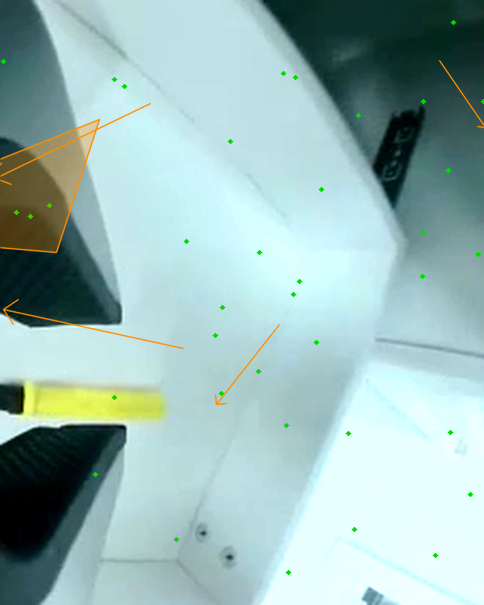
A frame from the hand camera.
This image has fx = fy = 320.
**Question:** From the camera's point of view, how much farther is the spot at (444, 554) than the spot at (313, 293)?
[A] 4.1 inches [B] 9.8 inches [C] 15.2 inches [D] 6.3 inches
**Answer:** [C]

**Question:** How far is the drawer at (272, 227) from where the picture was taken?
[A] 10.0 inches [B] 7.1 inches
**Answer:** [A]

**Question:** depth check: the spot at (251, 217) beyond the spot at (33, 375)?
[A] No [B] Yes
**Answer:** [B]

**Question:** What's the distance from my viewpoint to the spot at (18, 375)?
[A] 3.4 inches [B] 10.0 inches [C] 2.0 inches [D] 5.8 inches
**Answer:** [D]

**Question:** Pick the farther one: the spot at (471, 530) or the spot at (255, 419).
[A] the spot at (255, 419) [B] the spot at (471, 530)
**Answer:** [B]

